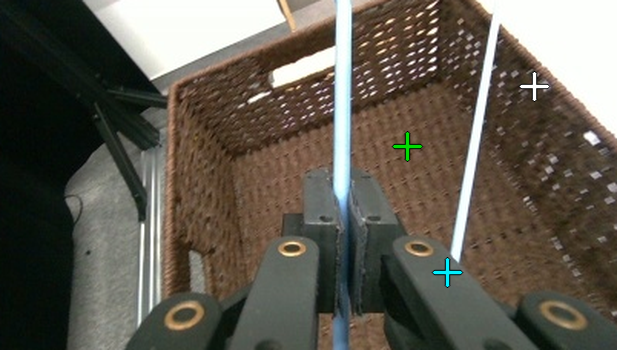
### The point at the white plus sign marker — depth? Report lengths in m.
0.211

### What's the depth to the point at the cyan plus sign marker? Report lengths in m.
0.064

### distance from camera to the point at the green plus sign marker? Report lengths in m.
0.329

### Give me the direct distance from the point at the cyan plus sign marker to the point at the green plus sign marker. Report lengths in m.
0.279

